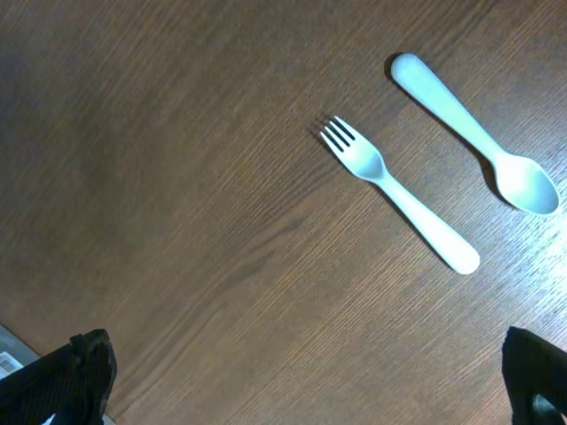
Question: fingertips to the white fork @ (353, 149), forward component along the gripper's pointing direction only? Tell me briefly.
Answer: About 21 cm, forward only.

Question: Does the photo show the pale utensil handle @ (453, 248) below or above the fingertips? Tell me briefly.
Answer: In the photo, the pale utensil handle @ (453, 248) is above the fingertips.

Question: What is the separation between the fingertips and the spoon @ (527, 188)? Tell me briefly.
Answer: I'd put it at 26 cm.

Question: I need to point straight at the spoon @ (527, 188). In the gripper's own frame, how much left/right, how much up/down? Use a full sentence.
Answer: The gripper should go 17 cm to the right and 3 cm down.

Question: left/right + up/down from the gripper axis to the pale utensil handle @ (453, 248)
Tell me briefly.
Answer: Move 12 cm to the right and 8 cm down.

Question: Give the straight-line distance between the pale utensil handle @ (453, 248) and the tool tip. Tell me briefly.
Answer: Close to 23 cm.

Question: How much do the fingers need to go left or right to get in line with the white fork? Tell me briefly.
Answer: Best guess: 4 cm to the right.

